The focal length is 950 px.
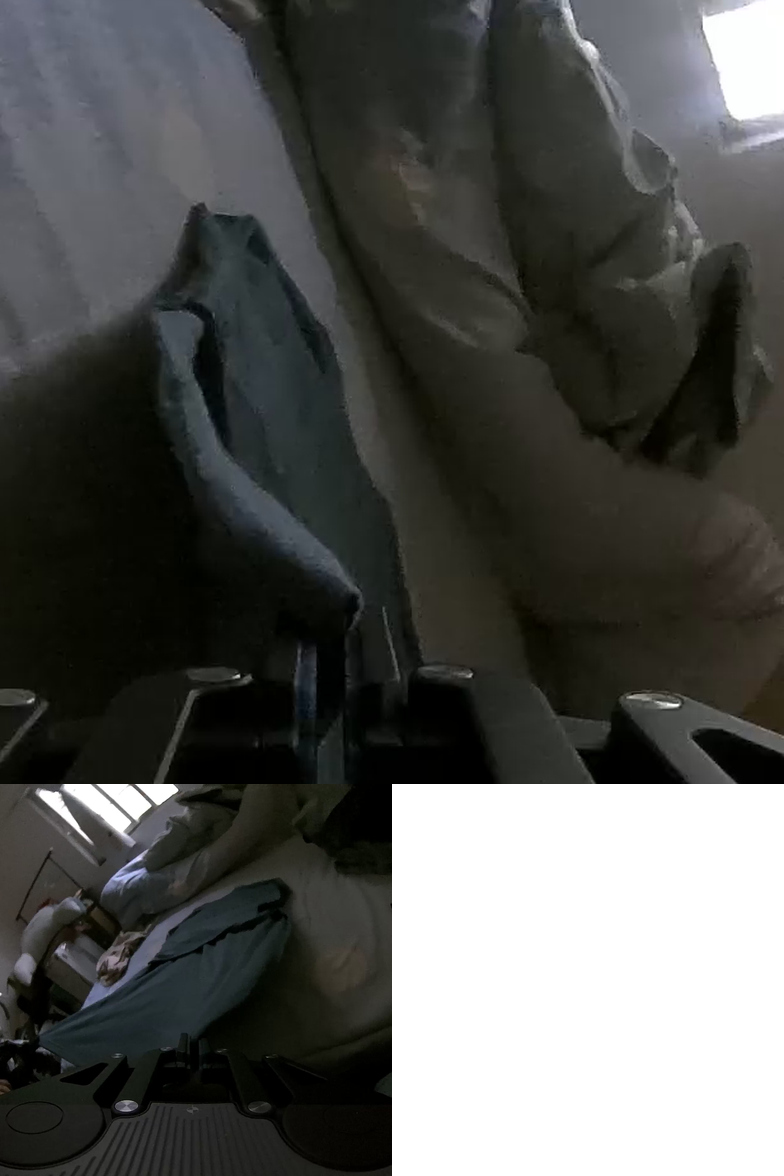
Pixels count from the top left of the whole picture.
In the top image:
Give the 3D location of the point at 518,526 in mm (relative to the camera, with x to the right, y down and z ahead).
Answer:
(150, 159, 1123)

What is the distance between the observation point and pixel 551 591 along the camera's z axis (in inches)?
47.49

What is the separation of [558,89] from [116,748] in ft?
3.304

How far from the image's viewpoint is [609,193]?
105.1 cm

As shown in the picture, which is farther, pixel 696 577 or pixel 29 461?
pixel 696 577

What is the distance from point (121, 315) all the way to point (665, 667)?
39.69 inches

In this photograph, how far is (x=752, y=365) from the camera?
42.91 inches

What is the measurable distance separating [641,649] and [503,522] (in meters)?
0.328

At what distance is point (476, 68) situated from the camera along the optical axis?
3.136ft

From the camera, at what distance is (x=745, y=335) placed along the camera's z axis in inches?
42.36

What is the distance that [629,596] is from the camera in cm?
121.6

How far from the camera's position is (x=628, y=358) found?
107.9 centimetres

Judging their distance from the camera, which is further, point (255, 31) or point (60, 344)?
point (255, 31)

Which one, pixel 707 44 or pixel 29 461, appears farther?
pixel 707 44

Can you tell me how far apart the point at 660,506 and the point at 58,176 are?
88.0cm

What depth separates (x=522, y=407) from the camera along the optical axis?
40.81 inches

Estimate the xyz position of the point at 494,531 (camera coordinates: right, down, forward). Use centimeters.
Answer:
(12.4, 16.7, 114.0)
